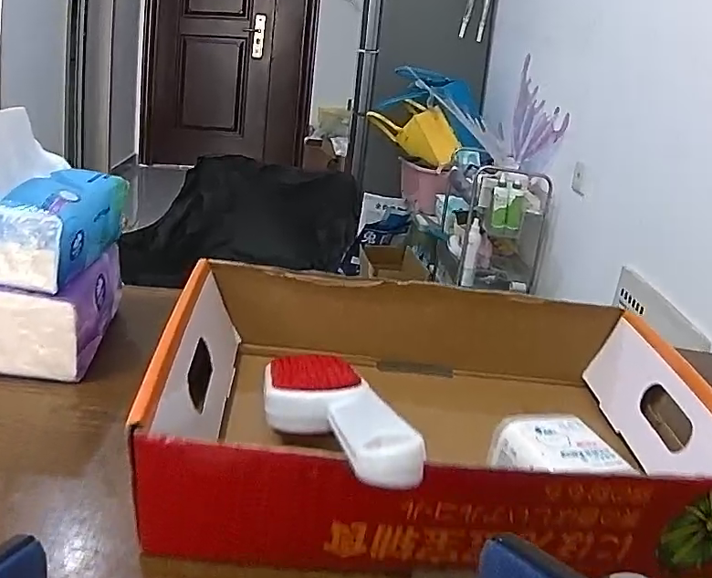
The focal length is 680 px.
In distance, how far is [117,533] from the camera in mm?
302

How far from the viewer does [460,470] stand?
28.0 cm

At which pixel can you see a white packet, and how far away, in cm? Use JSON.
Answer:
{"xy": [561, 445], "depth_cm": 35.5}

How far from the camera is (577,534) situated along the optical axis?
30.2 cm

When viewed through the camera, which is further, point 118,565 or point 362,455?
point 118,565

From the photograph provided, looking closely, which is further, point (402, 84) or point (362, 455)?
point (402, 84)

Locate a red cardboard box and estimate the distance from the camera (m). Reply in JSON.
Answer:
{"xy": [415, 522], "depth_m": 0.291}

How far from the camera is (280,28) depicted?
4.43 m

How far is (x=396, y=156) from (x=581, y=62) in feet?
3.89

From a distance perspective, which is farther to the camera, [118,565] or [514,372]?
[514,372]

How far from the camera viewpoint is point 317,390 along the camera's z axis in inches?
13.33

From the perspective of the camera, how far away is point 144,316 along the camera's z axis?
0.54m

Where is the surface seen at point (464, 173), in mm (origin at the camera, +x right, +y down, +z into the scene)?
(351, -376, 2171)

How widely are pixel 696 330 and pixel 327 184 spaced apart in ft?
3.13

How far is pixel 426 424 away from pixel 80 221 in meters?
0.27

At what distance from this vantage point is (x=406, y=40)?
2886 millimetres

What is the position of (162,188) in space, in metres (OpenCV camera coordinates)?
(-1.169, -0.632, 4.045)

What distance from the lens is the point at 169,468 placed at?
10.74 inches

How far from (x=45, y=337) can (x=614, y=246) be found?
148.8 cm
